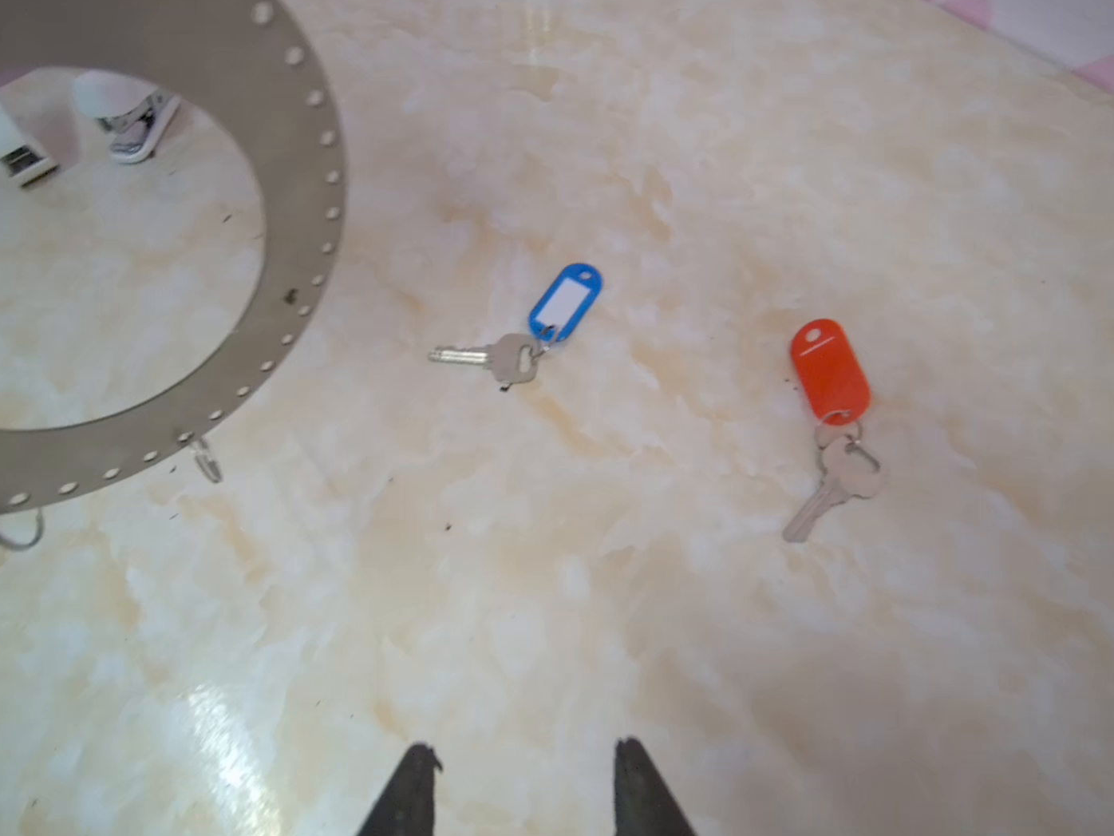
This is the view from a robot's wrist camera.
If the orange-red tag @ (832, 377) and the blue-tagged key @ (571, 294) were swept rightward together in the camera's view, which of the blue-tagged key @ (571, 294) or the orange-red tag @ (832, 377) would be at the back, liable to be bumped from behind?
the blue-tagged key

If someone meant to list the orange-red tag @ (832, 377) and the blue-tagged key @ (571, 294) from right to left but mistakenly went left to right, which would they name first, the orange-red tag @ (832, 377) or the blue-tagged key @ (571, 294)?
the blue-tagged key

